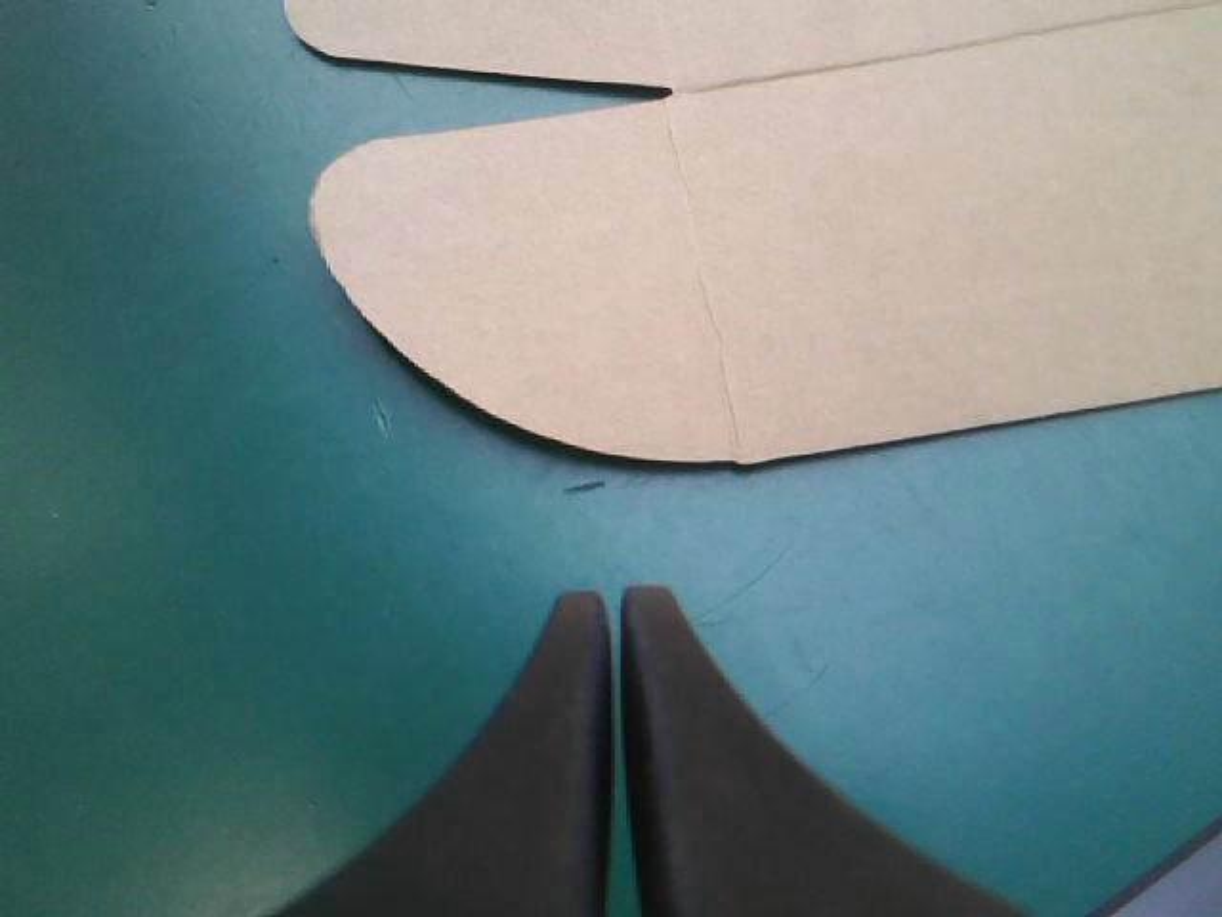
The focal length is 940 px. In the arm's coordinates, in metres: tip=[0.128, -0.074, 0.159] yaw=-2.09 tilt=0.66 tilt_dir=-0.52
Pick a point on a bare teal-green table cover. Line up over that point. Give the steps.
Bare teal-green table cover: pixel (193, 575)
Spot straight below the gripper: (614, 678)
Gap right in the image ≈ -0.096 m
Gap up in the image ≈ 0.026 m
Image right, in the arm's axes = (cos(yaw), sin(yaw)) = (cos(-2.09), sin(-2.09)) = (-0.496, -0.868)
Image up, in the arm's axes = (-sin(yaw), cos(yaw)) = (0.868, -0.496)
Move = gap right × image right + gap up × image up = -0.096 × (-0.496, -0.868) + 0.026 × (0.868, -0.496) = (0.070, 0.070) m
New position = tip + move = (0.128, -0.074) + (0.070, 0.070) = (0.198, -0.004) m
Length of the move = √(0.070² + 0.070²) = 0.099 m
Lined up before moving (within 0.02 m)? 0.099 ≥ 0.02, so no
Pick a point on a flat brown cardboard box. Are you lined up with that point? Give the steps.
Flat brown cardboard box: pixel (917, 230)
Spot straight below the gripper: (614, 678)
Gap right in the image ≈ 0.079 m
Gap up in the image ≈ 0.105 m
Image right, in the arm's axes = (cos(yaw), sin(yaw)) = (cos(-2.09), sin(-2.09)) = (-0.496, -0.868)
Image up, in the arm's axes = (-sin(yaw), cos(yaw)) = (0.868, -0.496)
Move = gap right × image right + gap up × image up = 0.079 × (-0.496, -0.868) + 0.105 × (0.868, -0.496) = (0.052, -0.121) m
New position = tip + move = (0.128, -0.074) + (0.052, -0.121) = (0.180, -0.195) m
Length of the move = √(0.052² + (-0.121)²) = 0.132 m
Lined up (within 0.02 m)? 0.132 ≥ 0.02, so no
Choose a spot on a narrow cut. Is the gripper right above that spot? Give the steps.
Narrow cut: pixel (512, 98)
Spot straight below the gripper: (614, 678)
Gap right in the image ≈ -0.021 m
Gap up in the image ≈ 0.149 m
Image right, in the arm's axes = (cos(yaw), sin(yaw)) = (cos(-2.09), sin(-2.09)) = (-0.496, -0.868)
Image up, in the arm's axes = (-sin(yaw), cos(yaw)) = (0.868, -0.496)
Move = gap right × image right + gap up × image up = -0.021 × (-0.496, -0.868) + 0.149 × (0.868, -0.496) = (0.140, -0.056) m
New position = tip + move = (0.128, -0.074) + (0.140, -0.056) = (0.268, -0.130) m
Length of the move = √(0.140² + (-0.056)²) = 0.151 m
Lined up (within 0.02 m)? 0.151 ≥ 0.02, so no
